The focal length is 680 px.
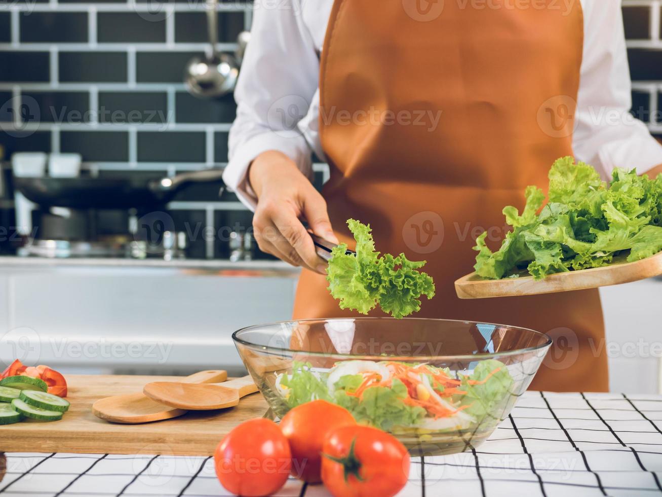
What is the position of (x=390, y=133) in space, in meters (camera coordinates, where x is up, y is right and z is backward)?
(0.18, 0.10, -1.10)

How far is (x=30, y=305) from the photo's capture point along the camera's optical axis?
1682 mm

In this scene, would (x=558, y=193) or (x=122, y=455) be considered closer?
(x=122, y=455)

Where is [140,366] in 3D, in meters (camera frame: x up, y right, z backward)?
(-0.28, -0.45, -1.63)

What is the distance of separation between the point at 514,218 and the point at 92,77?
1785 mm

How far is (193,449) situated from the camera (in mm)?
693

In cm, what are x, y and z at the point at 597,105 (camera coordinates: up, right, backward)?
(25, 48, -123)

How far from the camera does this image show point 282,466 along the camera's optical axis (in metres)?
0.55

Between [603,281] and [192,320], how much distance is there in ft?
3.58

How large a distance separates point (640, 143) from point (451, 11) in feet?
1.32

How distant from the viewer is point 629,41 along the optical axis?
2149mm

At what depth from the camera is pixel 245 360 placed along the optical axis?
0.69 meters

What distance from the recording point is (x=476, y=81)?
3.58ft

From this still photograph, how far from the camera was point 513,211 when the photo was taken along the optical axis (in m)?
0.95

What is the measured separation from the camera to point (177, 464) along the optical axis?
64 cm

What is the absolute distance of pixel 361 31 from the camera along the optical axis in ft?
3.58

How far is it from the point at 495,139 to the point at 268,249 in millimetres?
402

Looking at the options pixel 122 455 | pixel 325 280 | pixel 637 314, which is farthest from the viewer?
pixel 637 314

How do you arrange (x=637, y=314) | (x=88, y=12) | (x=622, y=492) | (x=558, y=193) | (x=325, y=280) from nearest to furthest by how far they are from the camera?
(x=622, y=492) → (x=558, y=193) → (x=325, y=280) → (x=637, y=314) → (x=88, y=12)

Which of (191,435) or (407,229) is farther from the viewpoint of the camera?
(407,229)

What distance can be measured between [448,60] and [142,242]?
4.03 ft

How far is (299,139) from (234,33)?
1158 millimetres
